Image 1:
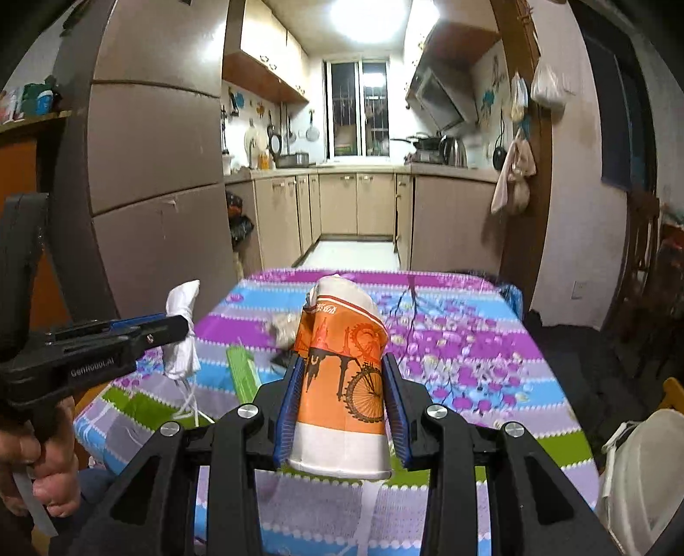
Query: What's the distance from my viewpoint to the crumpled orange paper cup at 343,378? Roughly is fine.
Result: ~10 centimetres
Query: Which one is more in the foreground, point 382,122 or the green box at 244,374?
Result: the green box at 244,374
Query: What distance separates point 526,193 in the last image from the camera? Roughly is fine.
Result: ~90 centimetres
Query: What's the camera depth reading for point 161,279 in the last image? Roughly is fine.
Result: ~63 centimetres
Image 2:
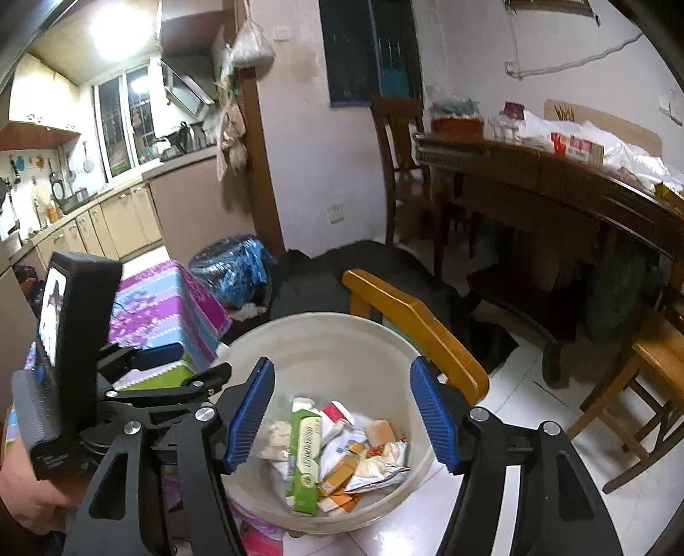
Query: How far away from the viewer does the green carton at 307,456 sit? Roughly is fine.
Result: ~31 centimetres
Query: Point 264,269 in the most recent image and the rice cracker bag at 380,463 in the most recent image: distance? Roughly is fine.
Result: ~93 centimetres
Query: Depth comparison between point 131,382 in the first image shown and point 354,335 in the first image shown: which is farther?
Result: point 131,382 in the first image shown
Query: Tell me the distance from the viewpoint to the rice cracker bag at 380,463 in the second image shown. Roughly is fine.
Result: ~26 centimetres
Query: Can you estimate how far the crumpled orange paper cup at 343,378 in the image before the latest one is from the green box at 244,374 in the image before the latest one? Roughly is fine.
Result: ~23 centimetres
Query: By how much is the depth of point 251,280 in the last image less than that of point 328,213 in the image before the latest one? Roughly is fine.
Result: 178 centimetres
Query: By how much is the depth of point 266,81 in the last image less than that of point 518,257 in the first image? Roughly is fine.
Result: 19 centimetres
